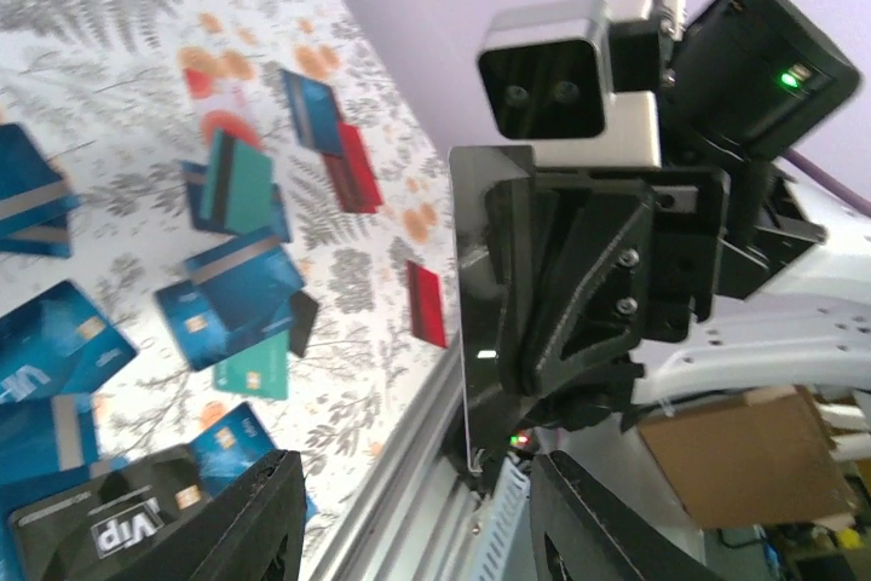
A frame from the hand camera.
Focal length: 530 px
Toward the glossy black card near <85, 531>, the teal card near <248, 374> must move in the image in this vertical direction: down.
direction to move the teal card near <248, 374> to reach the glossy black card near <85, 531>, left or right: left
